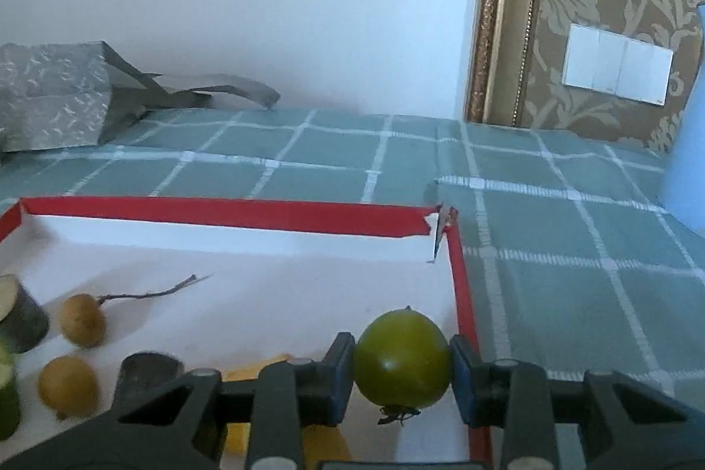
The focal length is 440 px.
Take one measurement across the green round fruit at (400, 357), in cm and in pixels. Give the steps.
Physical span ≈ 3.1 cm
Edge pixels: (399, 309), (403, 410)
Apparent span = sqrt((403 - 399)^2 + (410 - 309)^2) = 101 px
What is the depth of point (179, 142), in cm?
41.2
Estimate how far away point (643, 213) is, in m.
0.36
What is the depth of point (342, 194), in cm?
34.1
